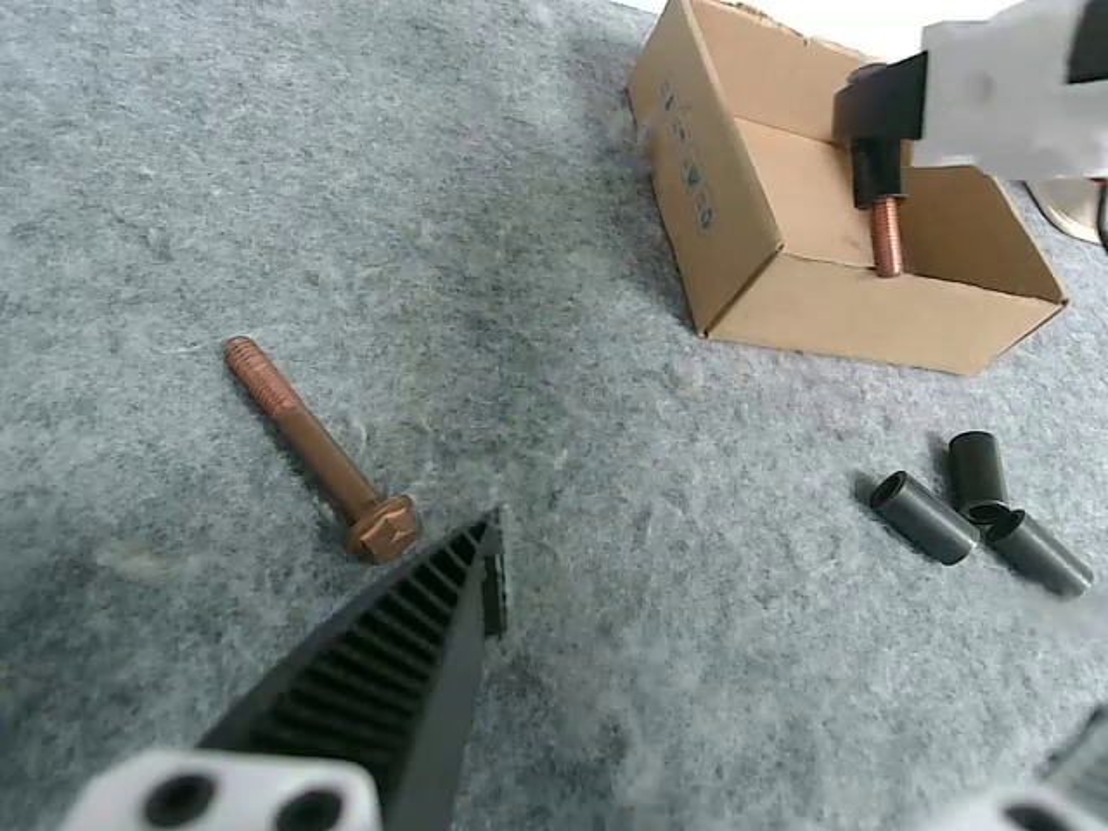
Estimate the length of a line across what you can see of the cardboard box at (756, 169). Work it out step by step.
Physical size ≈ 20.5 cm
Edge pixels: (639, 59), (971, 373)
Apparent size = sqrt((971 - 639)^2 + (373 - 59)^2) = 457 px
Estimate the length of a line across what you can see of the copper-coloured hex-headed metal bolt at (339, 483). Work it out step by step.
Physical size ≈ 6.0 cm
Edge pixels: (249, 392), (404, 549)
Apparent size = sqrt((404 - 249)^2 + (549 - 392)^2) = 221 px
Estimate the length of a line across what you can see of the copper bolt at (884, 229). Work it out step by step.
Physical size ≈ 2.8 cm
Edge pixels: (881, 198), (890, 275)
Apparent size = sqrt((890 - 881)^2 + (275 - 198)^2) = 78 px
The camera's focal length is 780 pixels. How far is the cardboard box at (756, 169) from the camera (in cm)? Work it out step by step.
Distance = focal length * physical size / apparent size = 780 * 20.5 / 457 = 35.0 cm
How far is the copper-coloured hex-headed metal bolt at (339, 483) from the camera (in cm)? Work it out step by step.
Distance = focal length * physical size / apparent size = 780 * 6.0 / 221 = 21.2 cm
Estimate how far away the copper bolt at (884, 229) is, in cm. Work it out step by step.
Distance = focal length * physical size / apparent size = 780 * 2.8 / 78 = 28.0 cm
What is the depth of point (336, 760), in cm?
8.2
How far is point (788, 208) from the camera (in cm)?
37.1
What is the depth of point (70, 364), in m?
0.20
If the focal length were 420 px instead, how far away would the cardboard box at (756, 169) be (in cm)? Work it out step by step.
Distance = focal length * physical size / apparent size = 420 * 20.5 / 457 = 18.8 cm
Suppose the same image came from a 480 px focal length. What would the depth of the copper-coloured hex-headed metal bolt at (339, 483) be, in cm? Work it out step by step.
Distance = focal length * physical size / apparent size = 480 * 6.0 / 221 = 13.0 cm
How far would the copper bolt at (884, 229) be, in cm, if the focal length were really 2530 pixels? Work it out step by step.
Distance = focal length * physical size / apparent size = 2530 * 2.8 / 78 = 90.8 cm
